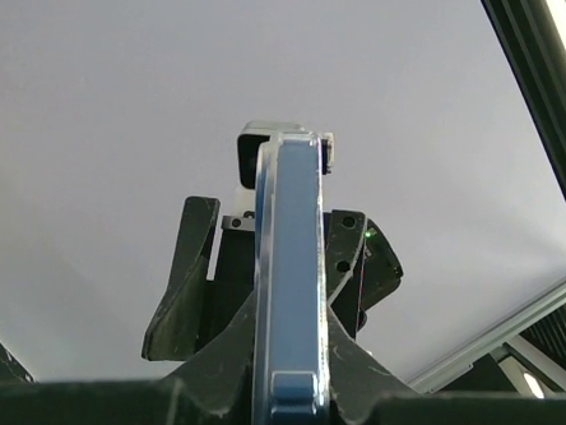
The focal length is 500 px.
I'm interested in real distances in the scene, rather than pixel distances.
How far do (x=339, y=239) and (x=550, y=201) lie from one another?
2.517 ft

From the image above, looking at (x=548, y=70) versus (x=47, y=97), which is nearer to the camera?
(x=47, y=97)

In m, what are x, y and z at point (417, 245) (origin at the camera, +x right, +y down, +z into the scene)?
(0.244, 0.060, 0.893)

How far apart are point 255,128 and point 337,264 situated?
4.31 inches

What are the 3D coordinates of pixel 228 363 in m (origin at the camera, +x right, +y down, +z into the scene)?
(-0.010, 0.027, 0.089)

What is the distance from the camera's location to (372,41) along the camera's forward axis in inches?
31.79

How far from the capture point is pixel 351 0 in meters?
0.79

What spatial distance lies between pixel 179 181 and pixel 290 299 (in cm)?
77.0

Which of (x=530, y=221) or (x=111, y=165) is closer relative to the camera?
(x=111, y=165)

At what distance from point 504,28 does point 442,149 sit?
231.2 cm

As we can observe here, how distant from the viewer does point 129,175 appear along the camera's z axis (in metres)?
0.81

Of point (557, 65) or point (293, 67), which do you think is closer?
point (293, 67)

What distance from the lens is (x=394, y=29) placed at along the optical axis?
0.81m

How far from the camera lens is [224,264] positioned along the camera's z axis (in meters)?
0.32

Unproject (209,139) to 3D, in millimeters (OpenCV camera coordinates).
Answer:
(-118, -117, 815)

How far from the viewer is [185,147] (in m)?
0.81

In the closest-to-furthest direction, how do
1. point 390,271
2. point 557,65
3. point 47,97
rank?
point 390,271 → point 47,97 → point 557,65

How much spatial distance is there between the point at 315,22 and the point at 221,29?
0.15 metres

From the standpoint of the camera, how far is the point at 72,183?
0.81 meters

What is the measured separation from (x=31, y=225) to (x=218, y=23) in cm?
43.8

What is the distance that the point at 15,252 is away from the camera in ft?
2.67

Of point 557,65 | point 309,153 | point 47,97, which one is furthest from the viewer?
point 557,65

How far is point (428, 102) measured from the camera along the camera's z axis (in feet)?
2.75
